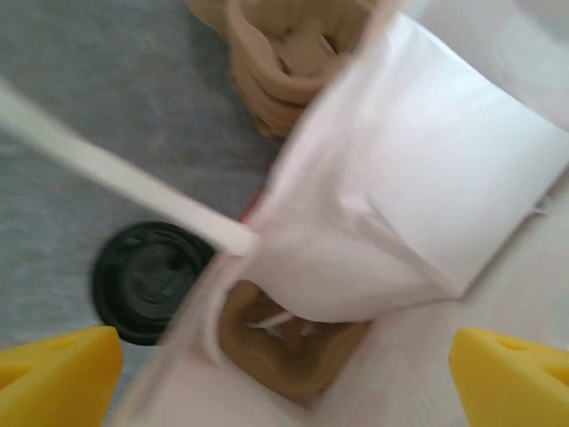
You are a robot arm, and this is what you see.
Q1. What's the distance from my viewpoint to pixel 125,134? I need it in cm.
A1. 32.4 cm

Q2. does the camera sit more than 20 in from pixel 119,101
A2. no

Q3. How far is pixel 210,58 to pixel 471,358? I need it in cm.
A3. 34.1 cm

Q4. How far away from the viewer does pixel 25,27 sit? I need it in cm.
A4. 32.8 cm

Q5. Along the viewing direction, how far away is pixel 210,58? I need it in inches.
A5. 13.5 in

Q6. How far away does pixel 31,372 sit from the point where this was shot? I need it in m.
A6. 0.067 m

